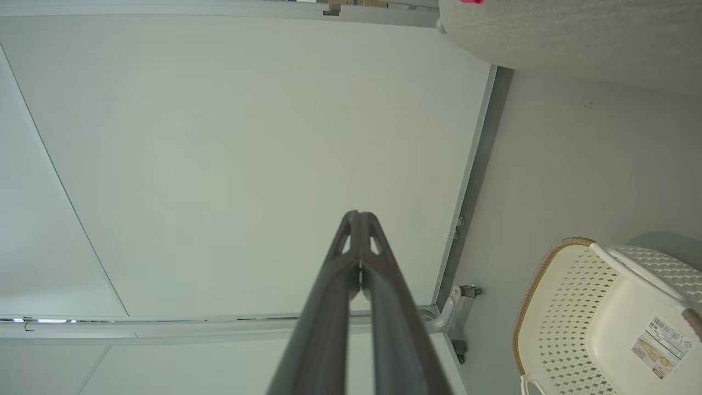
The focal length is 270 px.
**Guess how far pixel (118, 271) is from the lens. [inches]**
34.8 inches.

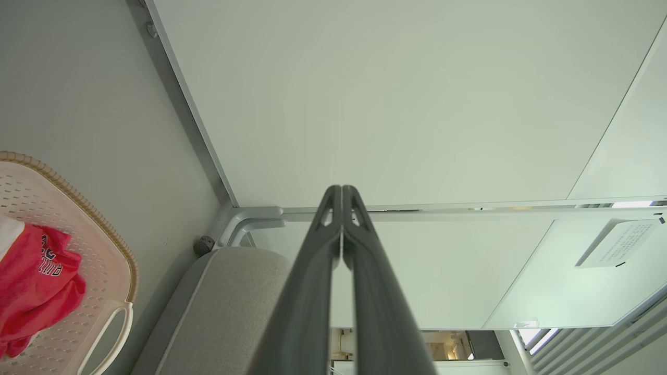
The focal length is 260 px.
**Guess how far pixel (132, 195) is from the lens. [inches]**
22.5 inches.

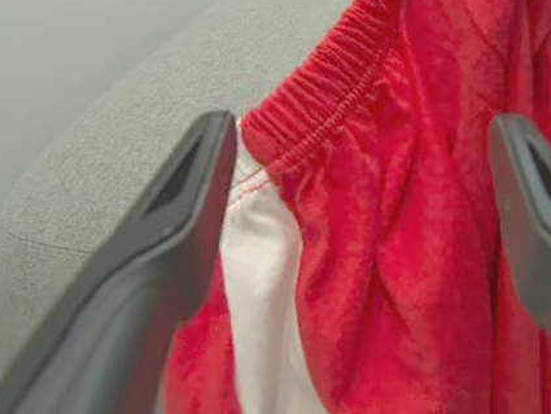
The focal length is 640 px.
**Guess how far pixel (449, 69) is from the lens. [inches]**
5.6 inches.

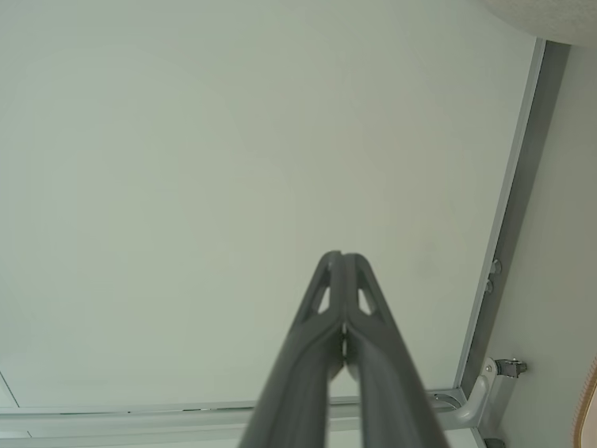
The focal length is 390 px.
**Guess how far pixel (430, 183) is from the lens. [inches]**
30.2 inches.

